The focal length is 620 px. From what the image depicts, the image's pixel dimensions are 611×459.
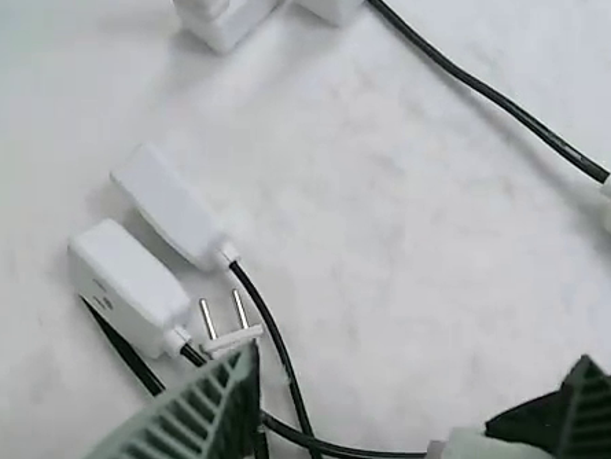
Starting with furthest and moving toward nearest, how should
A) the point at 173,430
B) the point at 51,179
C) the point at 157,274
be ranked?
1. the point at 51,179
2. the point at 157,274
3. the point at 173,430

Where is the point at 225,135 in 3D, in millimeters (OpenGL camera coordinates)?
(-31, 36, -240)

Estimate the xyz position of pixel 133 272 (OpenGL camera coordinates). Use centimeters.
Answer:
(-5.8, -1.5, -20.8)

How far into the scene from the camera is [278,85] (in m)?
0.244

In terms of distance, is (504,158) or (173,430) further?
(504,158)

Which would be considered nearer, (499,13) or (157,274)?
(157,274)

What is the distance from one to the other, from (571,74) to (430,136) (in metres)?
0.058

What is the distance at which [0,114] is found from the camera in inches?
9.85

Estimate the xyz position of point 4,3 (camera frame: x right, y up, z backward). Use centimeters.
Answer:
(-12.7, 9.6, -26.3)

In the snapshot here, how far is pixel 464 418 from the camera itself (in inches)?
8.36

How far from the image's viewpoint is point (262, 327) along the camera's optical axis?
0.723 feet

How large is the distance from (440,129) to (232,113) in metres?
0.079

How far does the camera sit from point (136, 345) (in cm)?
21.5

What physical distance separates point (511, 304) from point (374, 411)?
61 mm

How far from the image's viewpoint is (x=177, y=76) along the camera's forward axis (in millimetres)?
248

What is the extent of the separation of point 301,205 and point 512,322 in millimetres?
85

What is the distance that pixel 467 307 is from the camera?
0.726ft

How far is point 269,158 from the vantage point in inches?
9.33

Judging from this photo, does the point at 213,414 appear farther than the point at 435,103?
No

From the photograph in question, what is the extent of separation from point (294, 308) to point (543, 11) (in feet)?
0.487

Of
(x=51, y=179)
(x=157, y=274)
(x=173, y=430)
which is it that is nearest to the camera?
(x=173, y=430)

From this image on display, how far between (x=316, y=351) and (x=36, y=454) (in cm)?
10.5

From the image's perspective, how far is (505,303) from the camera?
221mm
